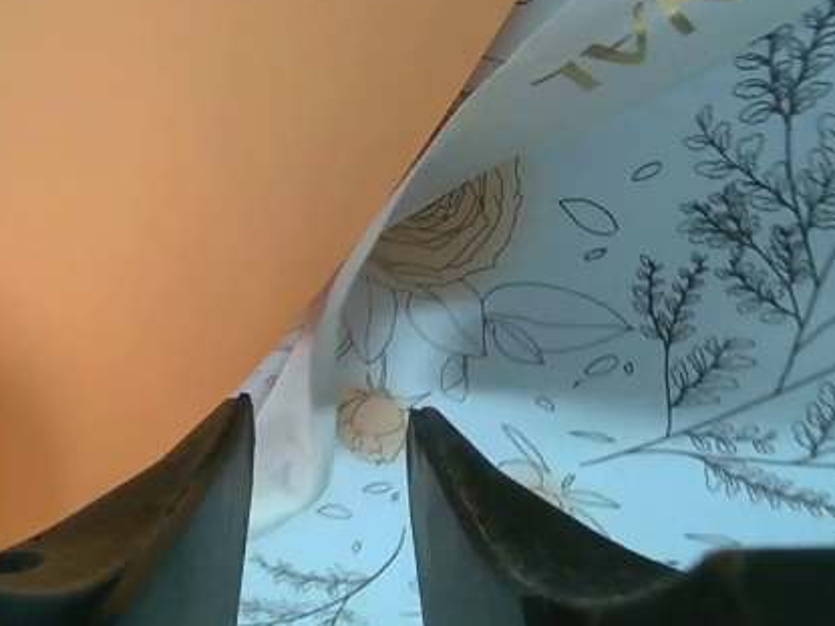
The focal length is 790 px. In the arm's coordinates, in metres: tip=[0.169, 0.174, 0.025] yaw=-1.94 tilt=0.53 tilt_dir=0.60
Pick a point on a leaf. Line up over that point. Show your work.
Leaf: pixel (447, 315)
Spot straight below the gripper: (370, 367)
Gap right in the picture ≈ 0.015 m
Gap up in the picture ≈ 0.017 m
Picture right, in the arm's axes = (cos(yaw), sin(yaw)) = (cos(-1.94), sin(-1.94)) = (-0.361, -0.933)
Picture up, in the arm's axes = (-sin(yaw), cos(yaw)) = (0.933, -0.361)
Move = gap right · picture right + gap up · picture up = 0.015 · (-0.361, -0.933) + 0.017 · (0.933, -0.361) = (0.010, -0.020) m
Target = tip + move = (0.169, 0.174) + (0.010, -0.020) = (0.179, 0.154) m
Distance to move = √(0.010² + (-0.020)²) = 0.022 m
Already lined up (within 0.02 m)? 0.022 ≥ 0.02, so no
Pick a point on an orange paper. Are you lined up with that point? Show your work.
Orange paper: pixel (59, 111)
Spot straight below the gripper: (370, 367)
Gap right in the picture ≈ -0.072 m
Gap up in the picture ≈ 0.044 m
Picture right, in the arm's axes = (cos(yaw), sin(yaw)) = (cos(-1.94), sin(-1.94)) = (-0.361, -0.933)
Picture up, in the arm's axes = (-sin(yaw), cos(yaw)) = (0.933, -0.361)
Move = gap right · picture right + gap up · picture up = -0.072 · (-0.361, -0.933) + 0.044 · (0.933, -0.361) = (0.067, 0.051) m
Target = tip + move = (0.169, 0.174) + (0.067, 0.051) = (0.236, 0.225) m
Distance to move = √(0.067² + 0.051²) = 0.084 m
Lined up (within 0.02 m)? 0.084 ≥ 0.02, so no
